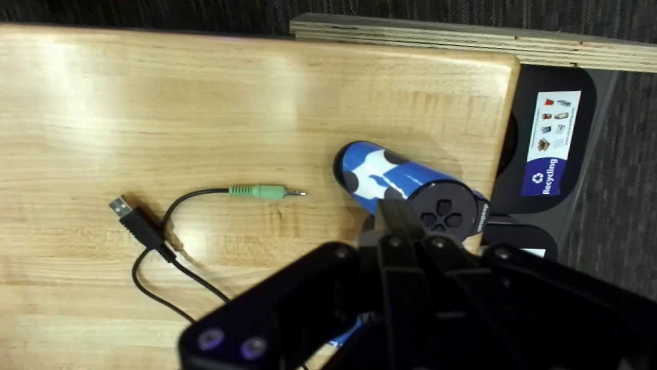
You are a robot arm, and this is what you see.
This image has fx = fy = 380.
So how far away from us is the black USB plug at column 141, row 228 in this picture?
Approximately 10.0 inches.

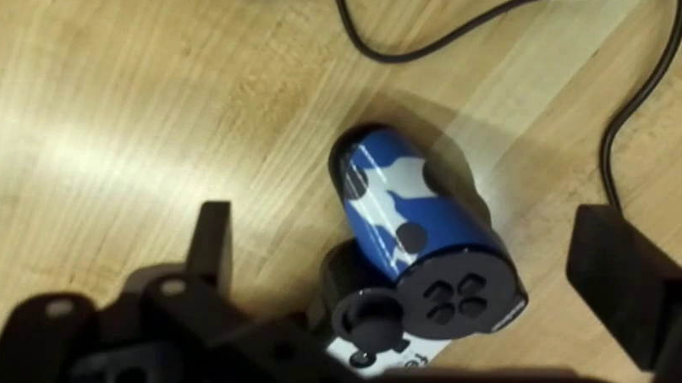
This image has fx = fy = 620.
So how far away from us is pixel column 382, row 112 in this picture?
Approximately 9.6 inches.

